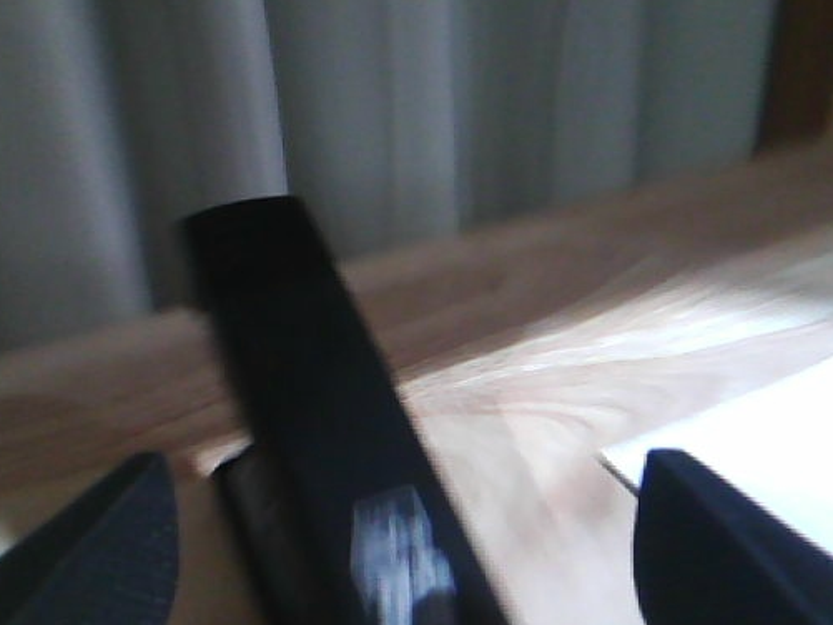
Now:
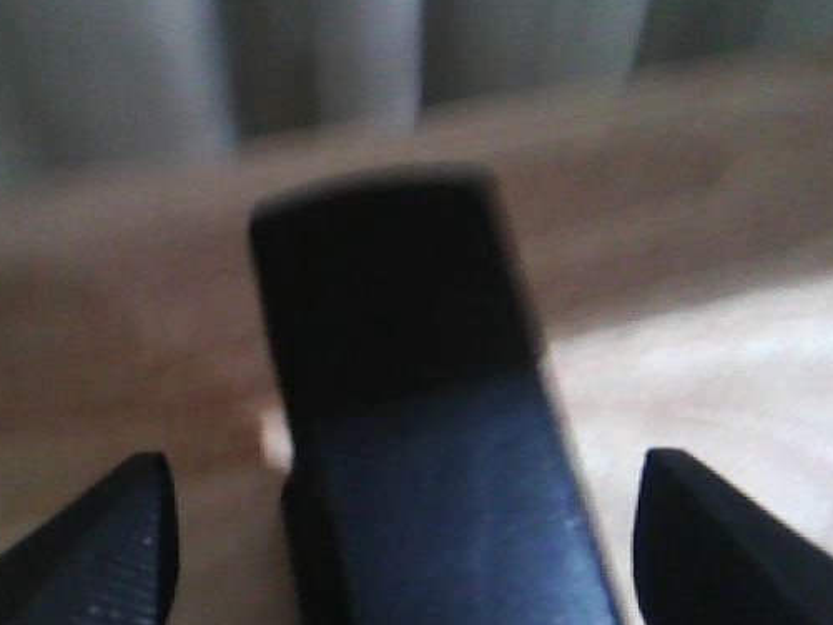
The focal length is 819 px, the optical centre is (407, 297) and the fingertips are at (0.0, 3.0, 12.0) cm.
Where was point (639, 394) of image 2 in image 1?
[455, 403]
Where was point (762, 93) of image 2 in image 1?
[528, 233]
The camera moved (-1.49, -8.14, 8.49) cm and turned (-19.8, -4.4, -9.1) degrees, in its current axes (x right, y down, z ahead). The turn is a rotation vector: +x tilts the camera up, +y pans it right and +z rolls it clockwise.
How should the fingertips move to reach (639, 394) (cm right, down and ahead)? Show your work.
Match in image 1: (455, 403)
Lens distortion: small
Without the rotation = (455, 403) rotated by (19.8, 4.4, 9.1) degrees = (525, 129)
Disparity in y = 129 − 394 = -265 px
Pixels from centre = 129 − 297 = -168 px
Depth = (focal length × move down − pixels from centre × move ahead) / disparity = (819 × (-8.14) − (-168) × 8.49) / (-265) = (-6666.66 − (-1426.32)) / (-265) = -5240.34 / (-265) = 19.8 cm
Right of the camera = (x − centre x) × depth / focal length = (639 − 407) × 19.8 / 819 = 5.6 cm
Down from the camera = (y − centre y) × depth / focal length = (394 − 297) × 19.8 / 819 = 2.3 cm
From the fingertips = (right, down, depth) − fingertips = (5.6, 2.3, 19.8) − (0.0, 3.0, 12.0) = (5.6, -0.7, 7.8) cm
Between the fingers? no
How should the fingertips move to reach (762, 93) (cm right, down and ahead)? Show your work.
Match in image 1: (528, 233)
Lens distortion: small
Without the rotation = (528, 233) rotated by (19.8, 4.4, 9.1) degrees = (641, -46)
Disparity in y = -46 − 93 = -139 px
Pixels from centre = -46 − 297 = -343 px
Depth = (focal length × move down − pixels from centre × move ahead) / disparity = (819 × (-8.14) − (-343) × 8.49) / (-139) = (-6666.66 − (-2912.07)) / (-139) = -3754.59 / (-139) = 27.0 cm
Right of the camera ≈ 11.6 cm
Down from the camera ≈ -6.7 cm
From the fingertips = (right, down, depth) − fingertips = (11.6, -6.7, 27.0) − (0.0, 3.0, 12.0) = (11.6, -9.7, 15.0) cm
Between the fingers? no
